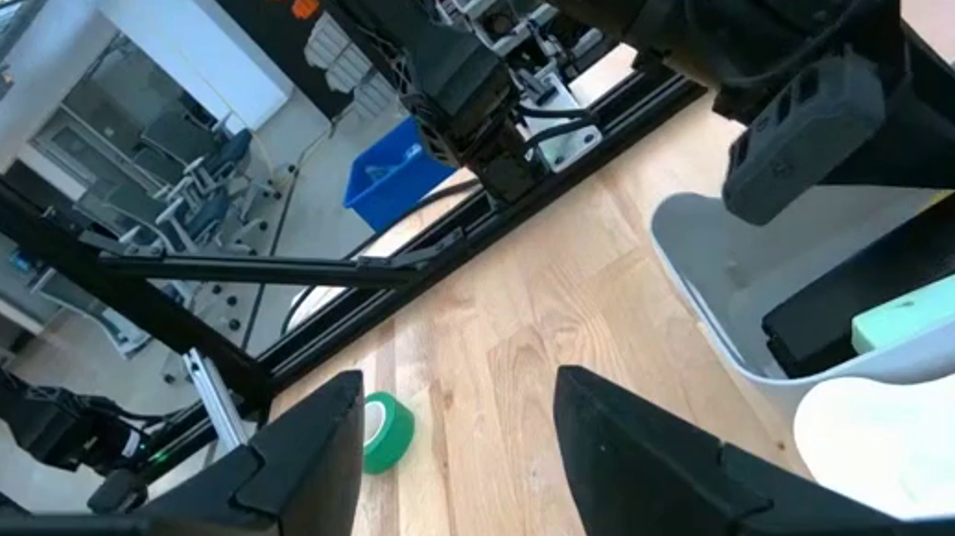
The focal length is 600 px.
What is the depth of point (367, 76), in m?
2.609
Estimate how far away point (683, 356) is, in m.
0.342
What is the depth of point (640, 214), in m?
0.446
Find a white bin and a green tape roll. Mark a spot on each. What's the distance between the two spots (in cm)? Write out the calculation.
White bin: pixel (740, 266), depth ≈ 32.1 cm
Green tape roll: pixel (388, 417), depth ≈ 46.2 cm
Gap across the image ≈ 22.5 cm
Depth gap = 46.2 - 32.1 = 14.1 cm
Distance = sqrt(gap across the image^2 + depth gap^2) = sqrt(22.5^2 + 14.1^2) = 26.6 cm
